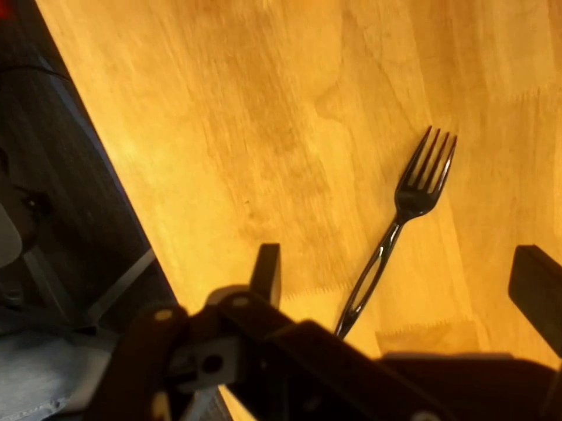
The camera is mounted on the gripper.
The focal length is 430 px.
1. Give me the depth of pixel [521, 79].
It's roughly 10.1 inches from the lens.
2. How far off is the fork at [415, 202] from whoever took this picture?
That's 11.0 inches.
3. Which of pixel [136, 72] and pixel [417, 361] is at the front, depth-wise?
Pixel [417, 361] is closest.
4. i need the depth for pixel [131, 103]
12.0 inches from the camera.
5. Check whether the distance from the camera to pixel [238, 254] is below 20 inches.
yes
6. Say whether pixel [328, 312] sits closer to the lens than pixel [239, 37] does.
no
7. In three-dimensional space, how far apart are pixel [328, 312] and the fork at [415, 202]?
roughly 4.6 inches
